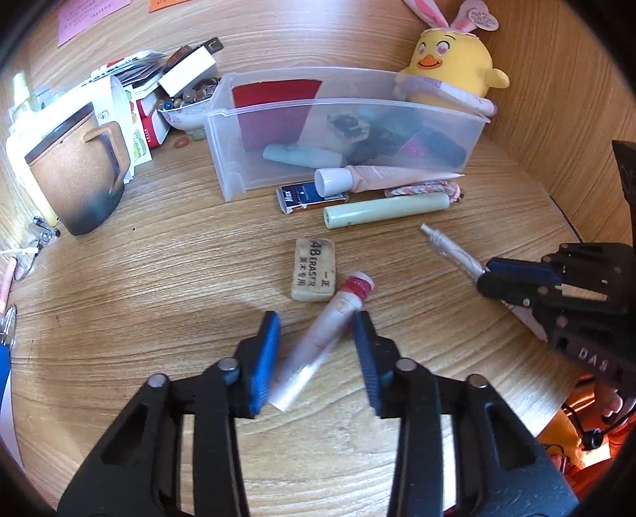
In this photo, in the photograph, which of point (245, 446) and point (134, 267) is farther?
point (134, 267)

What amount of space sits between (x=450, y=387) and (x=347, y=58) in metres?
0.443

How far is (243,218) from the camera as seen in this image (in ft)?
0.580

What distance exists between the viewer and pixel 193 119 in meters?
0.239

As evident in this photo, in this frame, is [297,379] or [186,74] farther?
[186,74]

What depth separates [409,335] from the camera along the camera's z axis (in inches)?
4.96

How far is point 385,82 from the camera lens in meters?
0.265

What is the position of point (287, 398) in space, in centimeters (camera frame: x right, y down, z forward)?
(-1.4, 6.3, 9.6)

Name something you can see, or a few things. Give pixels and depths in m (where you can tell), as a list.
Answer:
- white cap [333,181]: 0.168 m
- eraser [314,271]: 0.137 m
- red band [357,287]
- counter [159,278]: 0.142 m
- clear box [278,115]

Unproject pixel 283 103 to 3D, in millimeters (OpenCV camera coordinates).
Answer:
(-22, -100, 135)

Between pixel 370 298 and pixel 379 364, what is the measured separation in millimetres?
64

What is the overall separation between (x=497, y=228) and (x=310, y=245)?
174 mm

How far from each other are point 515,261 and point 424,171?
11.8 cm

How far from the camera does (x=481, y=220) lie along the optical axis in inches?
7.30

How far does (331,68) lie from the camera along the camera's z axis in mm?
237

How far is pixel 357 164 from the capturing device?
0.655 ft

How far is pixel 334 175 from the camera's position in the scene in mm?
168

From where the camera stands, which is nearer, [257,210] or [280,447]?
[280,447]
